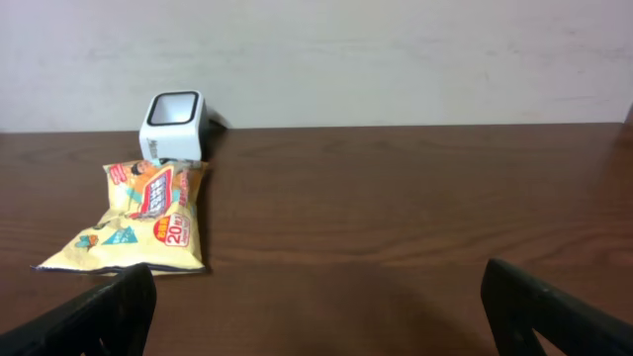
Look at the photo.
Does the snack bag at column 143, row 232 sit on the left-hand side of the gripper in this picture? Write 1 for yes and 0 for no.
1
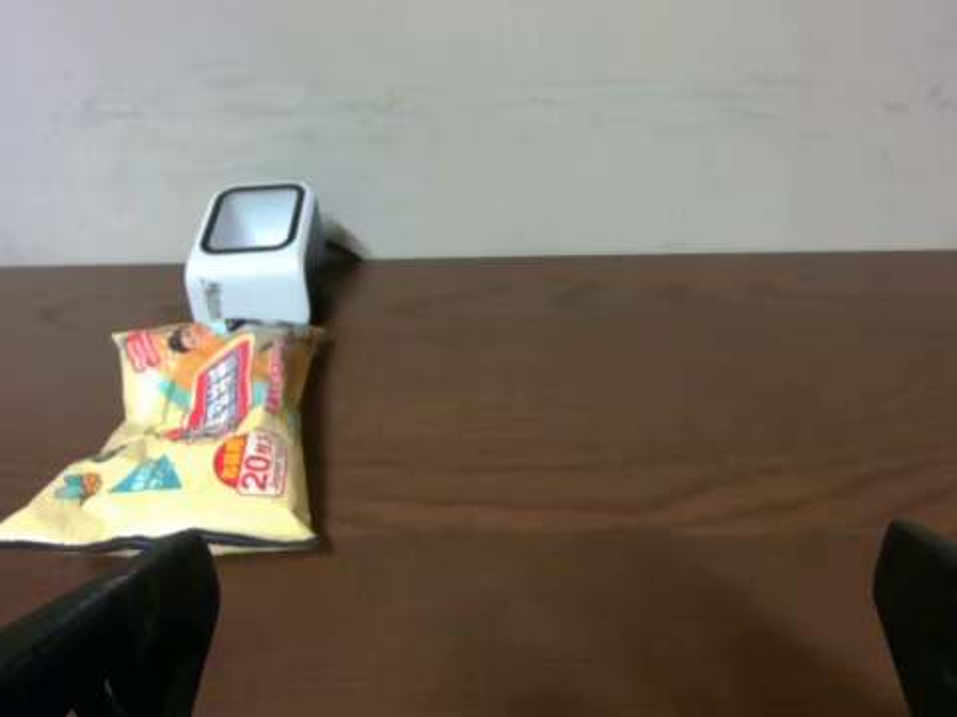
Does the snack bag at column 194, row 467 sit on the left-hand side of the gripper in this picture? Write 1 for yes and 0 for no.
1
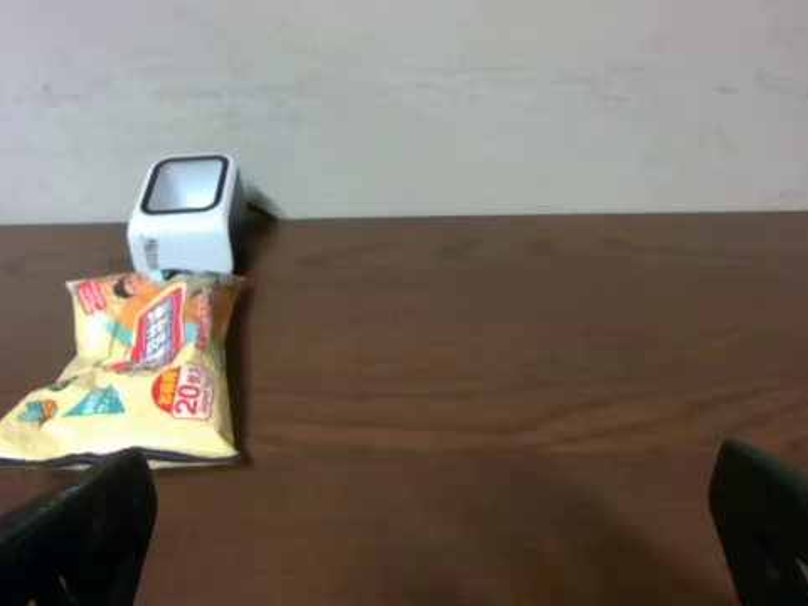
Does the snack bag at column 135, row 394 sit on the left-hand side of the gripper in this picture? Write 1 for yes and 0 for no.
1
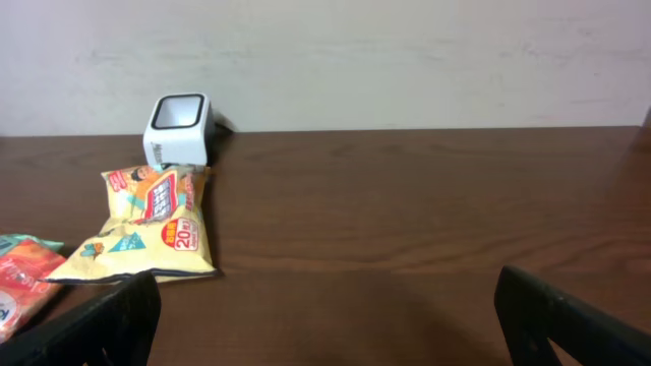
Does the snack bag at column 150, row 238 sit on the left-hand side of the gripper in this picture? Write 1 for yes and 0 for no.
1
